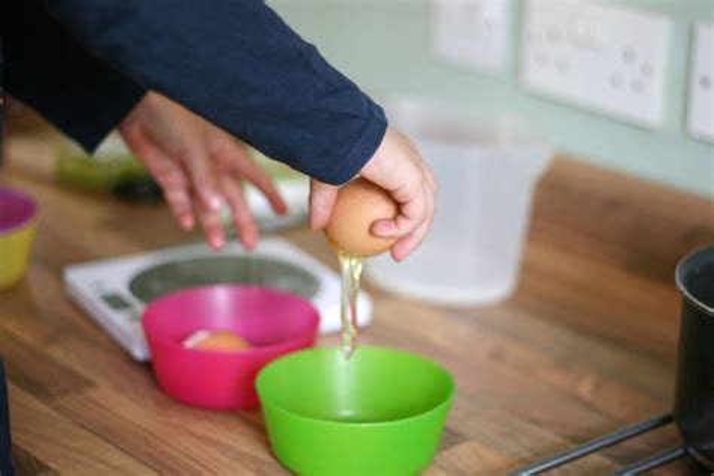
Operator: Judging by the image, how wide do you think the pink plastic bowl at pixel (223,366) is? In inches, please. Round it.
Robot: 5 in
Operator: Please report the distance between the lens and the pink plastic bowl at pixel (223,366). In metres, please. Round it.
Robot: 1.33 m
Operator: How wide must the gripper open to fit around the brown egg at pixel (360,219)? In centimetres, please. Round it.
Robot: 4 cm
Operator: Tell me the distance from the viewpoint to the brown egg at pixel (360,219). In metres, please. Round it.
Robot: 1.26 m
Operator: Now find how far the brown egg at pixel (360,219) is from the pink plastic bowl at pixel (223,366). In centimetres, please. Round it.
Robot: 15 cm
